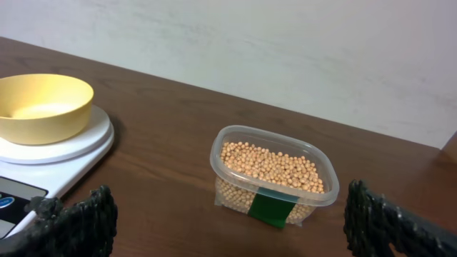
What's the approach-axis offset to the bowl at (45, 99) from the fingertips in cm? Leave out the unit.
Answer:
23.9
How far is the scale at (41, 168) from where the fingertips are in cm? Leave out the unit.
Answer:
27.8
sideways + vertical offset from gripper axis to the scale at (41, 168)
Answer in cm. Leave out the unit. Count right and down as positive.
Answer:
[-21.8, 8.5]
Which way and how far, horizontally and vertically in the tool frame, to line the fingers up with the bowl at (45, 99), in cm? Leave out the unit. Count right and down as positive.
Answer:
[-25.9, 2.8]
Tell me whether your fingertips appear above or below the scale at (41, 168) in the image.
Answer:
below
